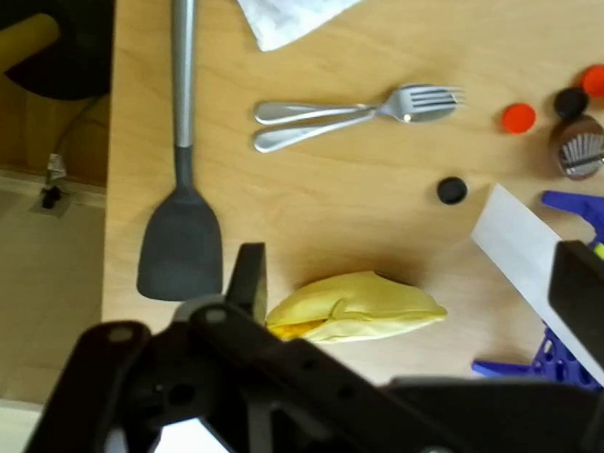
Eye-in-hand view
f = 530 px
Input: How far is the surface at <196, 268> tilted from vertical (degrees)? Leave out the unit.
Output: 70
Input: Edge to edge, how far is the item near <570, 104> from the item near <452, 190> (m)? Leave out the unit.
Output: 0.112
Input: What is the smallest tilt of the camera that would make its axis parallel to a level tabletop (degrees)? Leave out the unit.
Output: 57
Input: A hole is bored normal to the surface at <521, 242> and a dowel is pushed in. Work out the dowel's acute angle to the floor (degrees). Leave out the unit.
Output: 15
